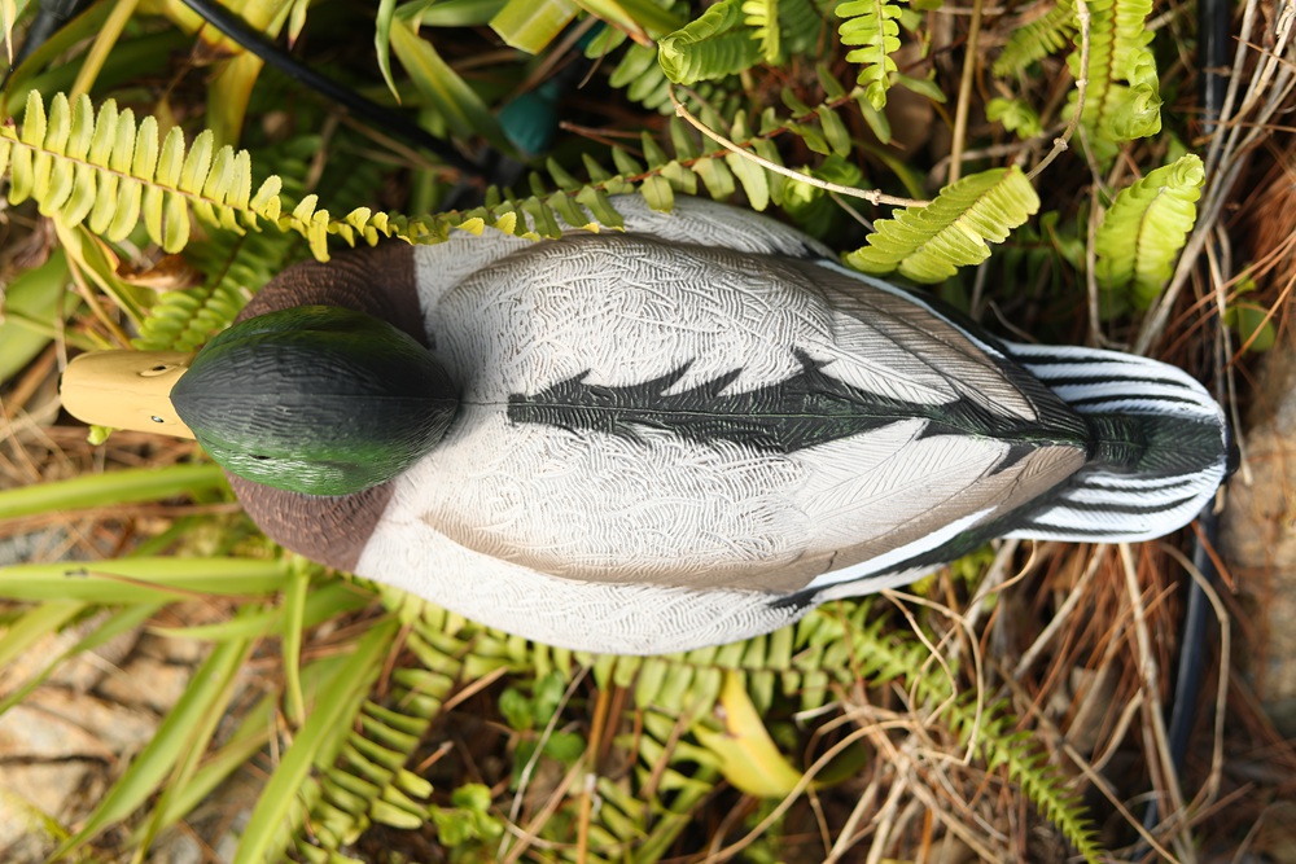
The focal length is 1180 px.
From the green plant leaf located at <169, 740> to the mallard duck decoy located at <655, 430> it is 28 cm.
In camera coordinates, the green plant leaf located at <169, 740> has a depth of 50 cm.
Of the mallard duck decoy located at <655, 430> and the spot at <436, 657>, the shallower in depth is the mallard duck decoy located at <655, 430>.
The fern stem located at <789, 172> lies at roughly 40 cm from the camera.
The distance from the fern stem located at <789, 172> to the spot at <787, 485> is 11 cm.
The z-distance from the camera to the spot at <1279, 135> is 47 cm.
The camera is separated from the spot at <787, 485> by 37 cm.
